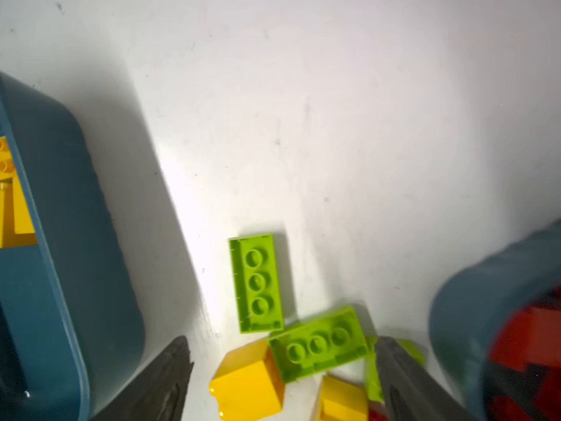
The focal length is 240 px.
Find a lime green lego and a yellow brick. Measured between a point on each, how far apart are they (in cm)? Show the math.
Lime green lego: pixel (253, 259), depth ≈ 17.4 cm
Yellow brick: pixel (246, 385), depth ≈ 15.2 cm
Gap in the image plane ≈ 7.1 cm
Depth gap = 17.4 − 15.2 = 2.2 cm
Total distance = √(gap in the image plane² + depth gap²) = √(7.1² + 2.2²) = 7.4 cm
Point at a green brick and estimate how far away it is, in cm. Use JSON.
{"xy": [374, 391], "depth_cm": 7.5}
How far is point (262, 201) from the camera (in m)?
0.181
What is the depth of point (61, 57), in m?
0.199
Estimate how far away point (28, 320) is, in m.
0.202
